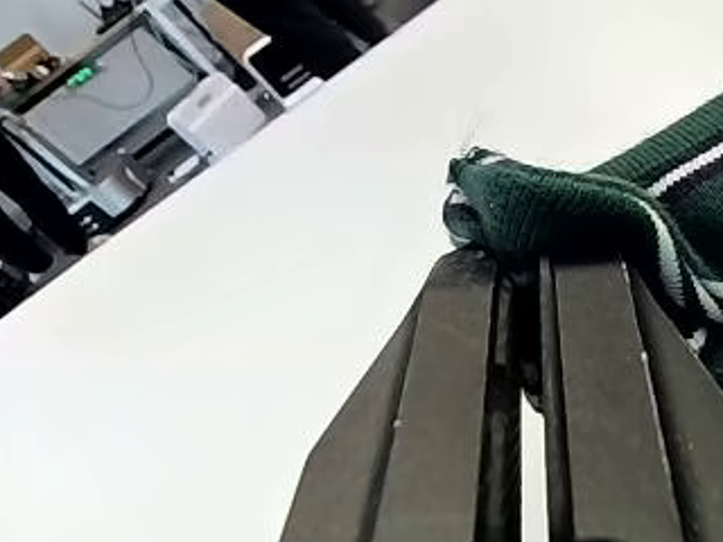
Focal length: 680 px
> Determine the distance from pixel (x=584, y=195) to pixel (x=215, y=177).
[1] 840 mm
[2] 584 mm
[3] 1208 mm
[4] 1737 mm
[2] 584 mm
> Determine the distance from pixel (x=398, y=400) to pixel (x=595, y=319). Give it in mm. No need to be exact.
21 mm
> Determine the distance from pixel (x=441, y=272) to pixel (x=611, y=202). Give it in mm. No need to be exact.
21 mm
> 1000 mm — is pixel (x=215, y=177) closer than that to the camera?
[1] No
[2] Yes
[2] Yes
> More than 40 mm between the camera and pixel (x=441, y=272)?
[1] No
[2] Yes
[2] Yes
